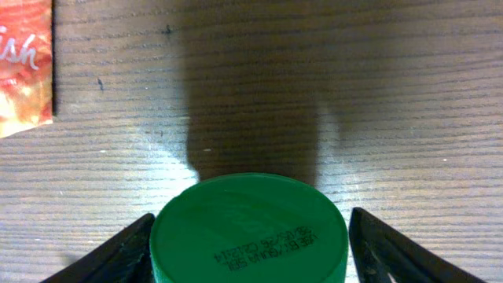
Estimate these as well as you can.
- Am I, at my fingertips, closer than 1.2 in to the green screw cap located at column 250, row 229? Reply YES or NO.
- YES.
